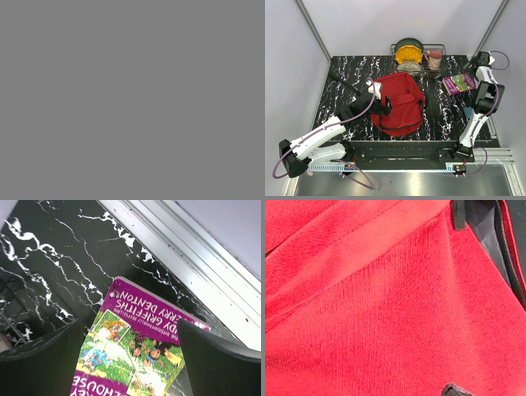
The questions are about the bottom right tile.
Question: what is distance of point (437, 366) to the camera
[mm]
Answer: Estimated at 269 mm.

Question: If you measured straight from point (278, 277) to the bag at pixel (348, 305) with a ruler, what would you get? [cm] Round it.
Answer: 6 cm

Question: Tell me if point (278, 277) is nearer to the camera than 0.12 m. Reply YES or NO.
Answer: NO.

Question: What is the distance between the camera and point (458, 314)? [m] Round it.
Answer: That's 0.30 m.

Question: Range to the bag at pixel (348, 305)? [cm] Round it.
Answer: Roughly 27 cm from the viewpoint.

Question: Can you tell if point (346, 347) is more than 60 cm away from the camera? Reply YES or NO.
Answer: NO.

